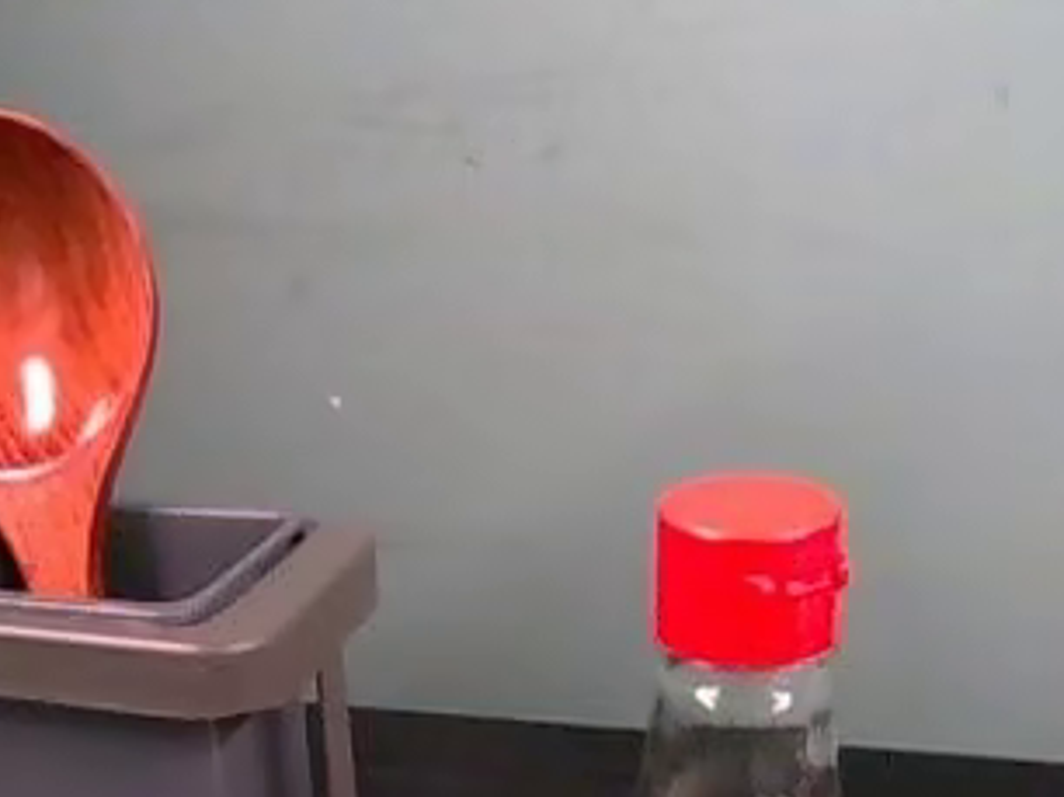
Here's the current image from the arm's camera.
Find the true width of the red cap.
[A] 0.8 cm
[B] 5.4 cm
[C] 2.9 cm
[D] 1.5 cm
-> C
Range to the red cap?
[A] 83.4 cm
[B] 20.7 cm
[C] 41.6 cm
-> B
